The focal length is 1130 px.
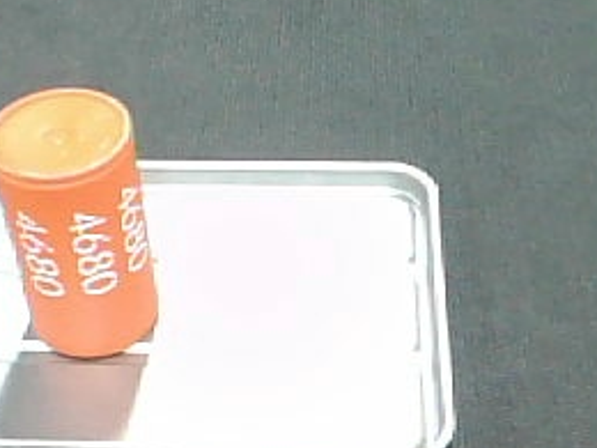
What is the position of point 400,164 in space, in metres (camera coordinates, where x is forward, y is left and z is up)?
(0.463, -0.041, 0.024)

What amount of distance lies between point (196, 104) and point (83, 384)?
0.16 metres

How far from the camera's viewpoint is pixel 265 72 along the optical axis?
51.0 centimetres

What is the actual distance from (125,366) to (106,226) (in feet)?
0.19

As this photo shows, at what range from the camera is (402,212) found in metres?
0.44

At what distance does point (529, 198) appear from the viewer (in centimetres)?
44.6

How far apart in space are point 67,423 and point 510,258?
17.1cm

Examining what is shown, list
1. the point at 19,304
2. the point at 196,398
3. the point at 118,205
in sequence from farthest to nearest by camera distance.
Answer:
the point at 19,304
the point at 196,398
the point at 118,205

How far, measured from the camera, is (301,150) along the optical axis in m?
0.47

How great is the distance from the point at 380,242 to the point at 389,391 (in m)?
0.07

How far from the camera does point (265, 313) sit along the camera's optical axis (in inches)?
15.71

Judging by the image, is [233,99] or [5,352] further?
[233,99]

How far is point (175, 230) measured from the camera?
0.43m

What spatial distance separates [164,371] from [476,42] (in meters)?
0.23

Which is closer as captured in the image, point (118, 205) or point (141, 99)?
point (118, 205)

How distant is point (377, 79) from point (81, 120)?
0.616 feet

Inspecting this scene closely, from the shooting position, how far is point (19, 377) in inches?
14.84

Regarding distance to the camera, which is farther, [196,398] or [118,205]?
[196,398]

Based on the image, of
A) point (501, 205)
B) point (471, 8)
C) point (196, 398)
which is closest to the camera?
point (196, 398)

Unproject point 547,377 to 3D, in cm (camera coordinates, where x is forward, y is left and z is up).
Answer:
(38.0, -8.2, -5.1)

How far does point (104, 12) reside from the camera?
0.55 metres

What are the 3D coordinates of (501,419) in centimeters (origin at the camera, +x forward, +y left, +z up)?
(36.8, -6.5, -6.3)

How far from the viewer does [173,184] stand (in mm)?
450
